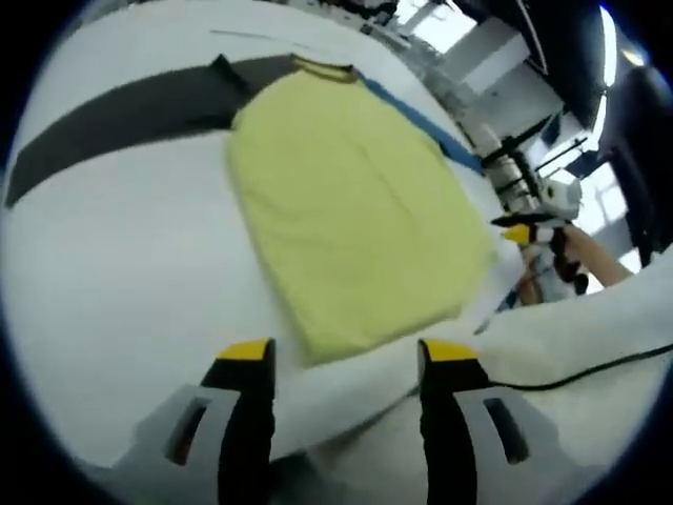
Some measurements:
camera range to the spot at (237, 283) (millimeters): 122
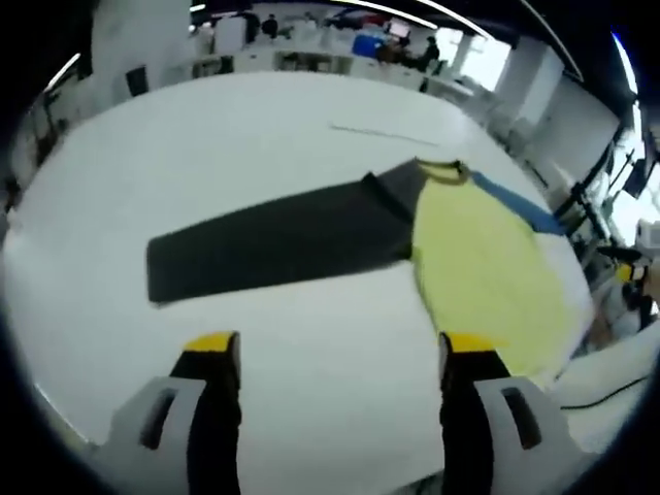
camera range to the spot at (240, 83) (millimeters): 579
